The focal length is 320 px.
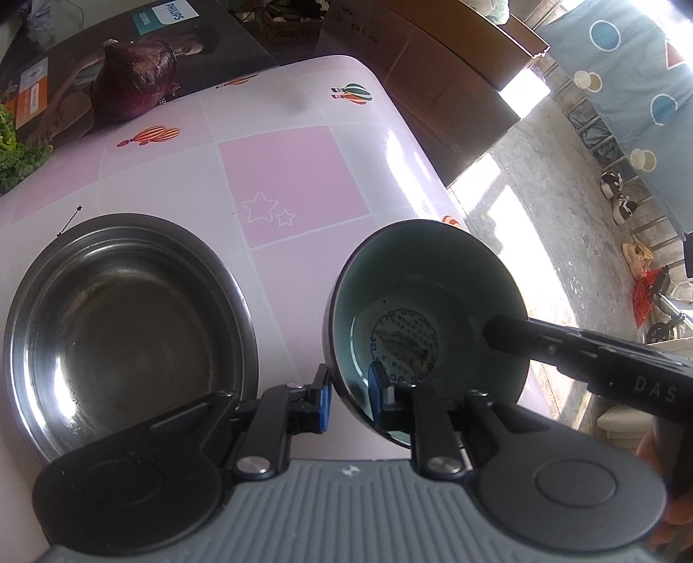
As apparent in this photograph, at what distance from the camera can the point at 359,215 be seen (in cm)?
24.9

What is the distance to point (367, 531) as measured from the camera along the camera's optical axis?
4.1 cm

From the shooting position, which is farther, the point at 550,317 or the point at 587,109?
the point at 587,109

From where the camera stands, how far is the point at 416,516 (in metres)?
0.04

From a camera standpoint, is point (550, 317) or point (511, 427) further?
point (550, 317)

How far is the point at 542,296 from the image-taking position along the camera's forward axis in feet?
3.16

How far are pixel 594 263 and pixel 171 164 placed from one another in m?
1.57

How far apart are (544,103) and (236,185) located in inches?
82.42

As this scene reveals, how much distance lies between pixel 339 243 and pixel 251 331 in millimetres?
106

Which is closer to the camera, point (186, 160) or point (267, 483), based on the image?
point (267, 483)

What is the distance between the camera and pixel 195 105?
0.25m

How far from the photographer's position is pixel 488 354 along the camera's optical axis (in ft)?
0.52

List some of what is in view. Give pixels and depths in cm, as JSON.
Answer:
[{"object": "table", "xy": [295, 186], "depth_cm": 23.8}, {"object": "red cabbage", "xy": [139, 82], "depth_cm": 21.5}, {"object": "ceramic bowl", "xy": [433, 277], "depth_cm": 17.8}, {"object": "steel bowl", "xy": [126, 325], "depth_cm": 17.0}]

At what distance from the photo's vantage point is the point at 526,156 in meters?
1.17

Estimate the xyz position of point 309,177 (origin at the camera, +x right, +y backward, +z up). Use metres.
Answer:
(-0.031, -0.244, 0.094)

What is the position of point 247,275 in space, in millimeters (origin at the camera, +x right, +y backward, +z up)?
(-69, -211, 14)

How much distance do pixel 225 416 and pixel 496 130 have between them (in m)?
0.74

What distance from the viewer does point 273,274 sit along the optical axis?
0.22 m
